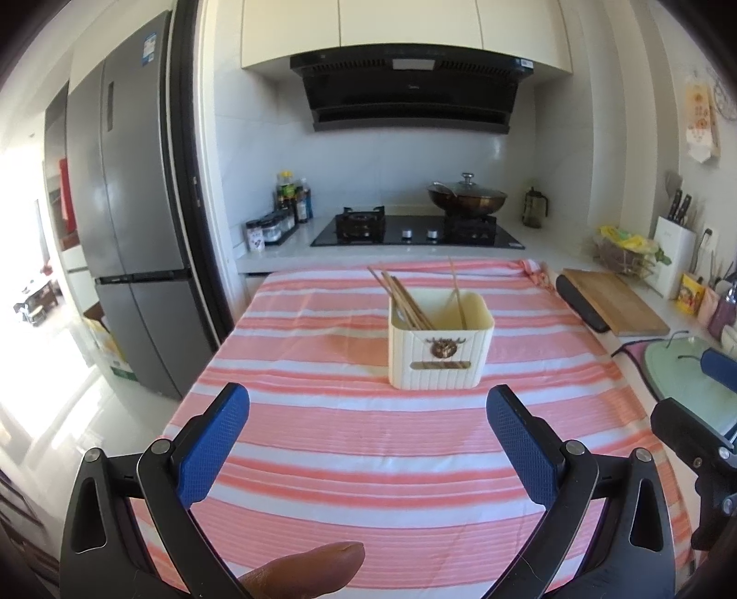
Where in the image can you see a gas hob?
(415,231)

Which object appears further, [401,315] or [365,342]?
[365,342]

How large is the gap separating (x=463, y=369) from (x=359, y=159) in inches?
44.55

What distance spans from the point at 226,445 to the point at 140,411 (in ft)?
5.93

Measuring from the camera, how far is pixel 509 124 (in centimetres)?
103.0

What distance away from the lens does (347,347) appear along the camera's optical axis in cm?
55.6

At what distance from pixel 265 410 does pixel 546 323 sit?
62.5 centimetres

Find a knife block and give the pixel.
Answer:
(676, 259)

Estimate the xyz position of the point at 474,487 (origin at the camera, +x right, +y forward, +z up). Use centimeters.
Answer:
(13.9, 29.1, -23.3)

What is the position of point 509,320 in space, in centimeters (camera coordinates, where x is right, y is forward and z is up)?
(33.1, 60.0, -3.6)

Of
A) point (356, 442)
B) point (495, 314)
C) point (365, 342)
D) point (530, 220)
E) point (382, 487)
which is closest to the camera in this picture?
point (382, 487)

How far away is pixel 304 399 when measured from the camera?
0.44m

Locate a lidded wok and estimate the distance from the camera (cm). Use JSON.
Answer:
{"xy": [468, 198], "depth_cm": 88.1}

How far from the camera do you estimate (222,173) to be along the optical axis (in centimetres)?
75.9

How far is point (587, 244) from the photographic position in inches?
31.54

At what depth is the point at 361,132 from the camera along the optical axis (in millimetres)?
1151

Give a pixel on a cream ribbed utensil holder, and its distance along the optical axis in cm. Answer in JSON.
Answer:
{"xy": [440, 343], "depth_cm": 39.6}

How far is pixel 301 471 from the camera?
32.9 cm

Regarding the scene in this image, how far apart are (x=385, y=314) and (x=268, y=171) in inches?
34.64

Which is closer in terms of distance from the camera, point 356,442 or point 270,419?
point 356,442

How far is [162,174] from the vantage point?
687 mm

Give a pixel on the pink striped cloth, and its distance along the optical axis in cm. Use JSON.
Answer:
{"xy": [350, 443], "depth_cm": 37.1}

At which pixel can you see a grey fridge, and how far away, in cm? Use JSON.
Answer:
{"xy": [134, 221], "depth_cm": 78.2}
